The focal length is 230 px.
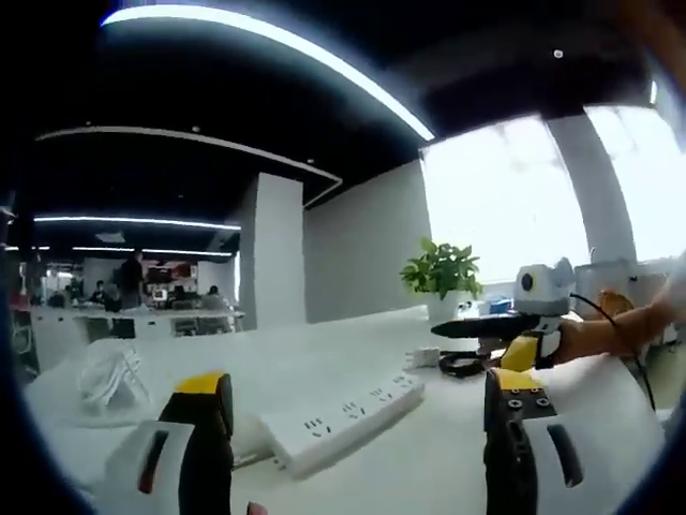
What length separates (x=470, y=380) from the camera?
11.29 inches

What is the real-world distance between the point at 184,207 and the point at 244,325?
2597 millimetres

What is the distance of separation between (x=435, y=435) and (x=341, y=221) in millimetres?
3458

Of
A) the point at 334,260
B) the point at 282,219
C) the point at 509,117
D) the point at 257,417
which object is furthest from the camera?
the point at 334,260

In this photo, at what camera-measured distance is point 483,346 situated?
0.27 metres

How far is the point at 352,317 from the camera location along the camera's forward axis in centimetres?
328.4

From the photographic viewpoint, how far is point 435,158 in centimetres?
240.1

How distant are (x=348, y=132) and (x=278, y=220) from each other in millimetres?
1441

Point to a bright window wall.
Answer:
(504,204)

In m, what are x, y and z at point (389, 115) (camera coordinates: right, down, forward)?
(0.402, -1.732, 2.093)

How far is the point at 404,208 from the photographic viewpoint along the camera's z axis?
270.0cm

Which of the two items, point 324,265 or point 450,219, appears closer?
point 450,219

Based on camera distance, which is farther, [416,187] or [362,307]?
[362,307]

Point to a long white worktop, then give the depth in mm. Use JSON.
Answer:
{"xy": [354, 359], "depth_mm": 479}

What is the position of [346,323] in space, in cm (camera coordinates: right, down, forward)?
(-3.4, 26.1, 109.5)

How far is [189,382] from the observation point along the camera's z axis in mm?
76

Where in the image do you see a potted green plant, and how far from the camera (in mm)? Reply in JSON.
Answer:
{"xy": [440, 274], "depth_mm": 880}

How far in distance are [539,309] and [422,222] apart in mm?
2467

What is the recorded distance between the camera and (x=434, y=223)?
96.09 inches

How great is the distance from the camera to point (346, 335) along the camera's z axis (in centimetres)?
78.9
